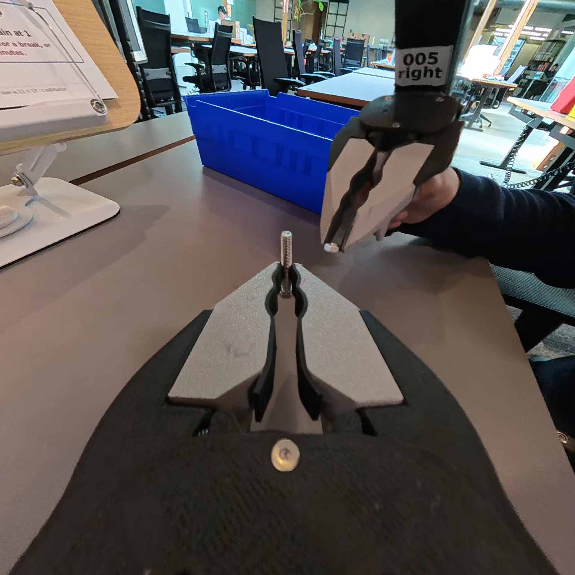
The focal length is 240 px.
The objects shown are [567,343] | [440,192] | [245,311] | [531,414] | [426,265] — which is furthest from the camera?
[567,343]

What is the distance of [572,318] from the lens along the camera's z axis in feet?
1.194

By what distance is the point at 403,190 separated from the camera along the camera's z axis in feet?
0.528

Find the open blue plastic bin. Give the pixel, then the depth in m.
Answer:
(264, 146), 0.343 m

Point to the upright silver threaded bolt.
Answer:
(285, 249)

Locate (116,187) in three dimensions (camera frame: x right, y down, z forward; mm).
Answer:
(-257, -150, 363)

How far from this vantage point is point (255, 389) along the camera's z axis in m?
0.069

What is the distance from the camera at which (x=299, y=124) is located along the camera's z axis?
494mm

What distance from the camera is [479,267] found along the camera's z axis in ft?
1.022

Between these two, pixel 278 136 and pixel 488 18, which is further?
pixel 488 18

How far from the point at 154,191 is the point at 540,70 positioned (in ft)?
25.365

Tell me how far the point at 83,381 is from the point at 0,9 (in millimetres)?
294

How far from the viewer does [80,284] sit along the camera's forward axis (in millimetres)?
227

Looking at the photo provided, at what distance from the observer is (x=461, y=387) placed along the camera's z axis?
0.630 feet

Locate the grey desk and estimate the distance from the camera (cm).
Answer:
(124, 280), 23.7 cm

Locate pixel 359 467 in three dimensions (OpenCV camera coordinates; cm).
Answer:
(1.4, 3.6, 4.8)

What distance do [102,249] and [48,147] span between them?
0.116 metres

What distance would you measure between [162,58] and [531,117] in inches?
143.57

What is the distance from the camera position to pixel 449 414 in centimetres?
6.1
